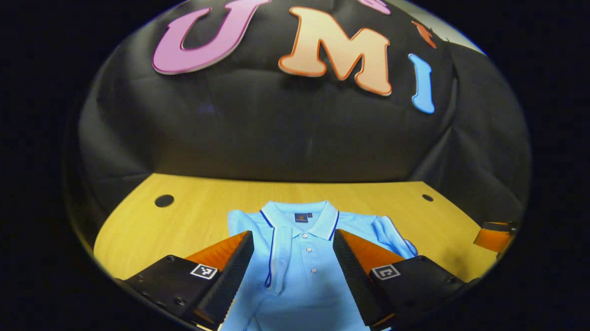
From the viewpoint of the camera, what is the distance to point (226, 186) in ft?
1.23

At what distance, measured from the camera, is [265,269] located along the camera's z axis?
0.17 m

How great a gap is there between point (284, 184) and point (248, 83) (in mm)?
296

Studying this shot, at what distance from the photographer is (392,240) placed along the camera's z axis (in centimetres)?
21.3

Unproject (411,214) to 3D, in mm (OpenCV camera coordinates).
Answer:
(309, 147, 319)

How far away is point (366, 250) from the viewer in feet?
0.31

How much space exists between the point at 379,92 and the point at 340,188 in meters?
0.33

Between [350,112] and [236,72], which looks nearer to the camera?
[236,72]

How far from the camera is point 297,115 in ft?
1.12

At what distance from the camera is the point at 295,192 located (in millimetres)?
394

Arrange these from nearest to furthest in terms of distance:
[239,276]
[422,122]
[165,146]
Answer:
1. [239,276]
2. [165,146]
3. [422,122]

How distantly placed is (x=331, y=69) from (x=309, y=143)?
0.21m

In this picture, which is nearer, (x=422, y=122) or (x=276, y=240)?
(x=276, y=240)

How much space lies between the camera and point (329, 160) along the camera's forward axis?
409 mm

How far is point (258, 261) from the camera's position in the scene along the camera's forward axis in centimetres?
18.7

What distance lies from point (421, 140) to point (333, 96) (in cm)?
40.2

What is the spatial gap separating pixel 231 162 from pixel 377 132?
404 millimetres

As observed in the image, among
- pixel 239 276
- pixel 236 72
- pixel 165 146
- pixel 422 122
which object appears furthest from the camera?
pixel 422 122

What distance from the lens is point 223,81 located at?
27.1 centimetres

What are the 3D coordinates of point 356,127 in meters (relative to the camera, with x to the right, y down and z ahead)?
(0.159, -0.113, 0.380)

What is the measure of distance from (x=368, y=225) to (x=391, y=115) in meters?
0.35

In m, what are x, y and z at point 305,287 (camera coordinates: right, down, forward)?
(0.014, 0.184, 0.150)

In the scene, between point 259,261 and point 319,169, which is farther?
point 319,169
